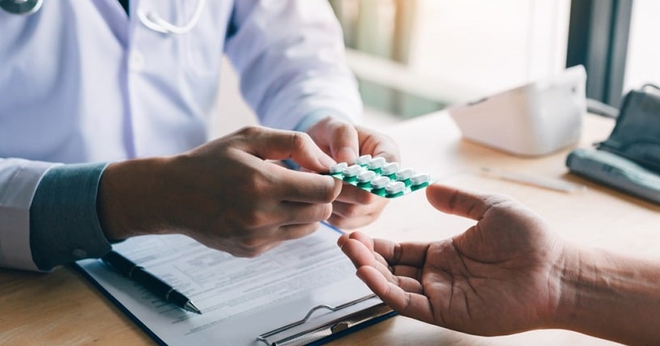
the black pen at pixel 149,281 grip opening: 1.2 centimetres
